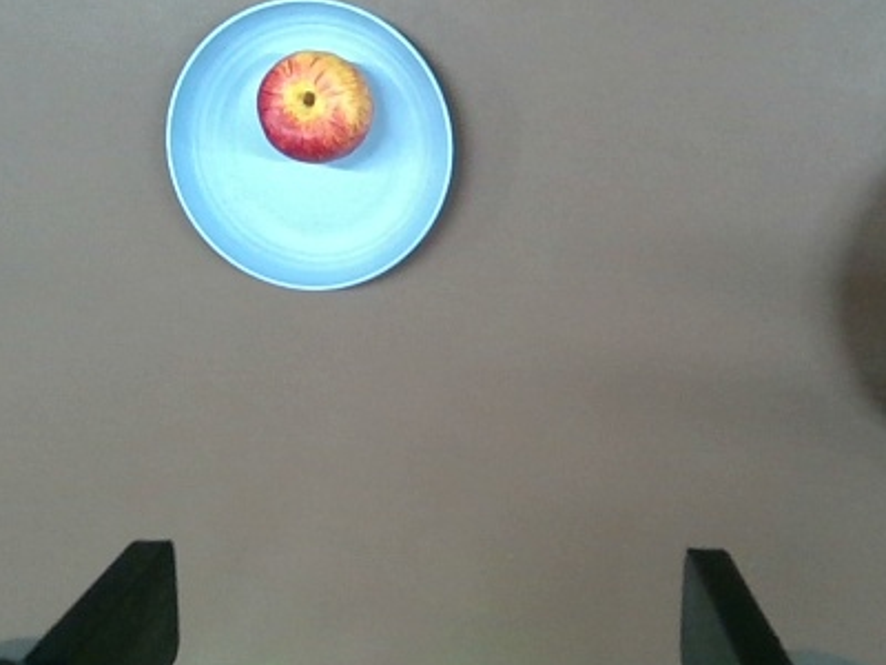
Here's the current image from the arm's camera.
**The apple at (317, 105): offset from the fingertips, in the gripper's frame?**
9.5 cm left, 13.4 cm up and 38.7 cm forward

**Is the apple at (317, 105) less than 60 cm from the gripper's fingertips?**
yes

